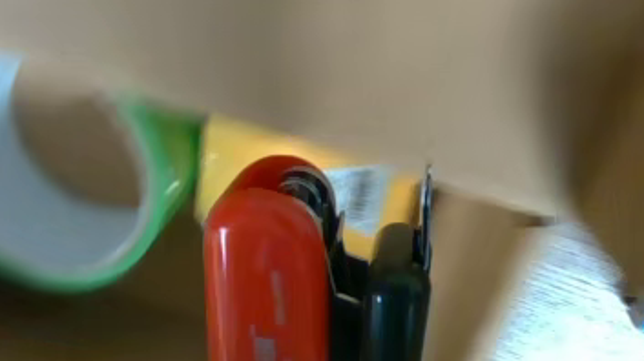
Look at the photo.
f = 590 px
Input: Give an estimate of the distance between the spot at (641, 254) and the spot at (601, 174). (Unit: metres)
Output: About 0.040 metres apart.
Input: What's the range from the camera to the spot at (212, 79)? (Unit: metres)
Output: I'd estimate 0.123 metres.
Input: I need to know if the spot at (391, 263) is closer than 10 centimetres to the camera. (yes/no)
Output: Yes
